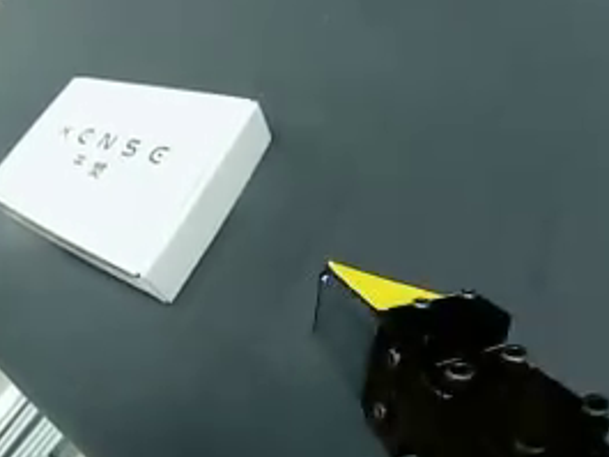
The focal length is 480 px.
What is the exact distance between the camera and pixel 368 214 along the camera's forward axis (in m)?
0.293

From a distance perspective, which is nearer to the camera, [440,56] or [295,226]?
[295,226]

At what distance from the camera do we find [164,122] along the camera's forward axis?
323 millimetres

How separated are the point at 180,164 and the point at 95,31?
0.329 metres

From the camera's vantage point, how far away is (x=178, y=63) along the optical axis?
0.423 m

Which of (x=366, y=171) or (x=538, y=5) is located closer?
(x=366, y=171)

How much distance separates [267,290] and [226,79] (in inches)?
7.84

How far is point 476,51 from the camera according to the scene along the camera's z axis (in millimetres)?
334

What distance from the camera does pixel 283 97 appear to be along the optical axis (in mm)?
362

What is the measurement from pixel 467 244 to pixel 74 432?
248mm

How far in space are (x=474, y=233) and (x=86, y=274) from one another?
0.254 m

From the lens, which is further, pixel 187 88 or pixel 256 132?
pixel 187 88

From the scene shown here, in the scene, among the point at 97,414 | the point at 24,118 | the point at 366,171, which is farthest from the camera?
the point at 24,118

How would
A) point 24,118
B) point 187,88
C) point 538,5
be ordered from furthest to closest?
point 24,118 > point 187,88 > point 538,5

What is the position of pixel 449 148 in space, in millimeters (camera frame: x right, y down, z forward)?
(95, -46, 301)

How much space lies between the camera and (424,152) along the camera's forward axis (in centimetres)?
30.4

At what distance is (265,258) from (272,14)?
0.827 feet

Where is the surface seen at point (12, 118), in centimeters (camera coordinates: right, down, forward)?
(-31.8, -11.4, 45.2)

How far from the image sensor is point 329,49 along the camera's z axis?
14.84 inches

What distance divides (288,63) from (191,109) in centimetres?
10.2

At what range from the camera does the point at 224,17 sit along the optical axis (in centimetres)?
44.4

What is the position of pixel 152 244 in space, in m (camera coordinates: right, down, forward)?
(-0.086, 0.010, 0.271)

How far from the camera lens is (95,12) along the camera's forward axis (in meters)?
0.533
